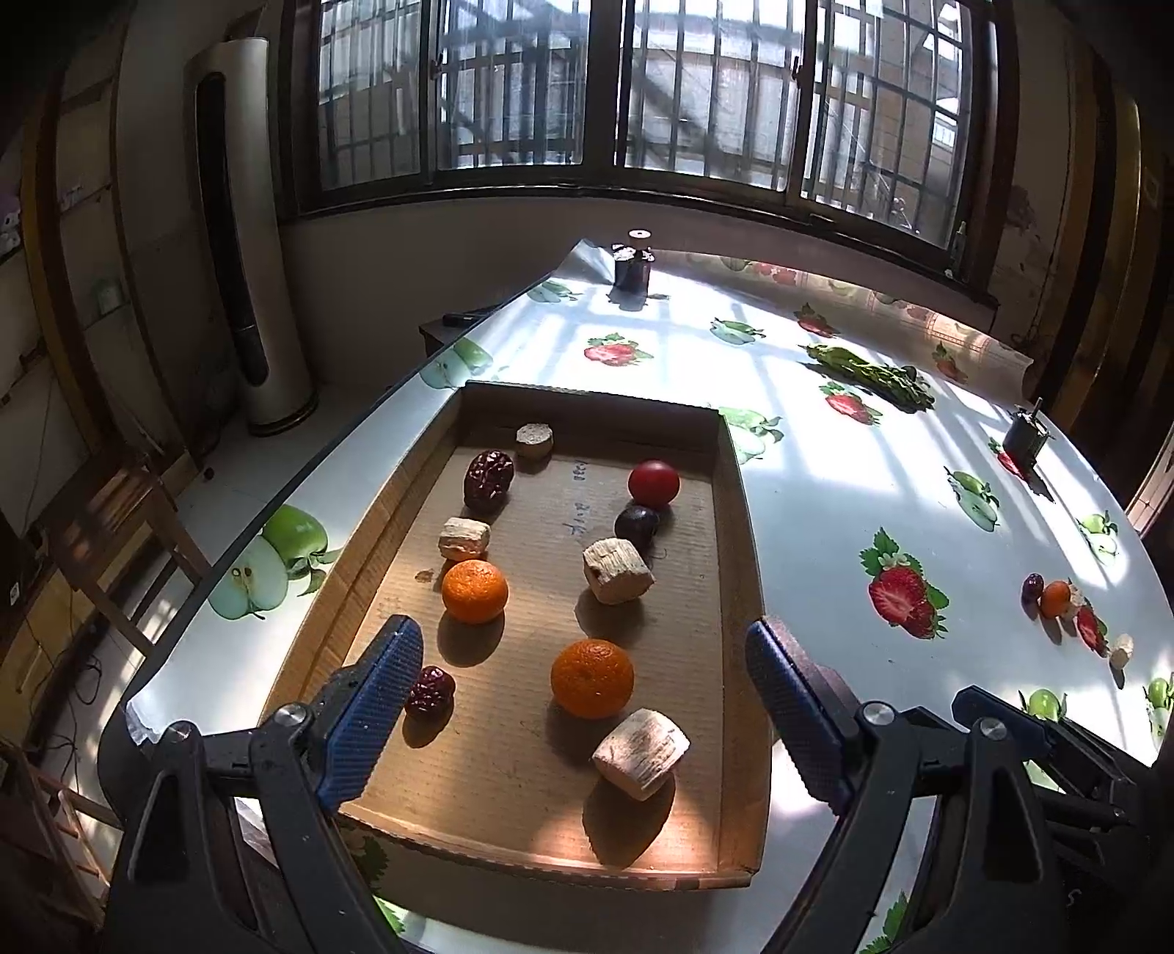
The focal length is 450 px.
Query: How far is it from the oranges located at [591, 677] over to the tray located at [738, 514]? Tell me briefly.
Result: About 0.130 m, straight-line.
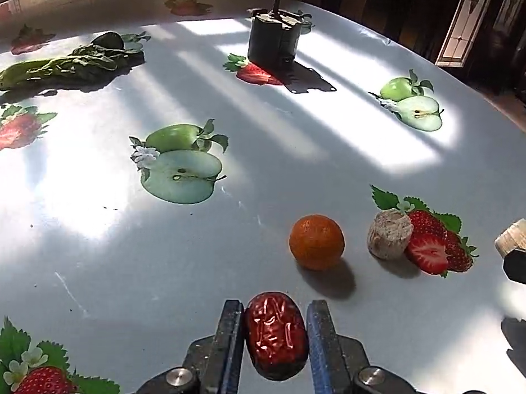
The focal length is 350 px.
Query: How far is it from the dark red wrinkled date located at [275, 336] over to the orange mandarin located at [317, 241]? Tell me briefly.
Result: About 0.088 m, straight-line.
